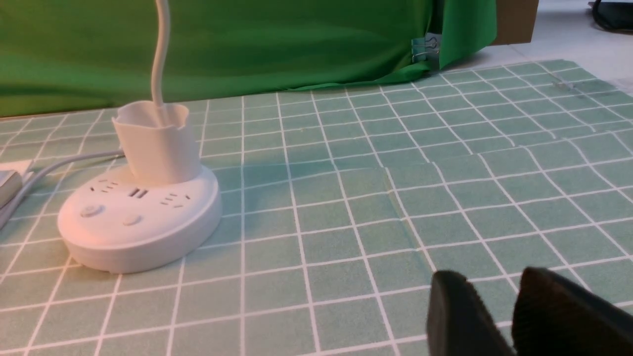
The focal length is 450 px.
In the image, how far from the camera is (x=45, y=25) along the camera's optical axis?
572 mm

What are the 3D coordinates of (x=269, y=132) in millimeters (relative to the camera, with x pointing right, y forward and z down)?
(-69, 550, -66)

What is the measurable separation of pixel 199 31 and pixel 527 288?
23.16 inches

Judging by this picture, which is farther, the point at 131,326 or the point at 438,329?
the point at 131,326

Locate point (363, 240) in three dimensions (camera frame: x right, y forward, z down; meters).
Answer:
(0.032, 0.376, 0.045)

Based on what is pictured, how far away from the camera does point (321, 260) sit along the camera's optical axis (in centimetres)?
35.8

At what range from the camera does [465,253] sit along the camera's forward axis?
35.8 cm

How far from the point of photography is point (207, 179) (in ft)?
1.34

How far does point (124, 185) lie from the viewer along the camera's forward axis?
1.327 ft

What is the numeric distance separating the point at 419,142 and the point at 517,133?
11.3 centimetres

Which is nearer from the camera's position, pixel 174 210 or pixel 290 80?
pixel 174 210

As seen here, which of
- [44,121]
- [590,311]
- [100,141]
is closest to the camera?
[590,311]

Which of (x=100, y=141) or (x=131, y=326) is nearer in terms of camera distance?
(x=131, y=326)

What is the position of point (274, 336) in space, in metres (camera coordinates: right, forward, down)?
(-0.034, 0.300, 0.101)

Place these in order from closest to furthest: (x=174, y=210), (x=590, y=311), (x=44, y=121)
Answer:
(x=590, y=311) < (x=174, y=210) < (x=44, y=121)

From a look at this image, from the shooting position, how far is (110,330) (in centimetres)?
31.2

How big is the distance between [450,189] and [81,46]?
0.50 metres

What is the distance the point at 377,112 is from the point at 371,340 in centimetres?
35.0

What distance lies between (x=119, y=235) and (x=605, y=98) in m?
0.59

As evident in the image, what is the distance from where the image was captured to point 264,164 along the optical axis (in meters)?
0.49

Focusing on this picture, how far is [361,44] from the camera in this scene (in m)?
0.65

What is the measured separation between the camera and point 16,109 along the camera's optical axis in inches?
24.40

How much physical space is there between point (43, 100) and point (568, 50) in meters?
0.80
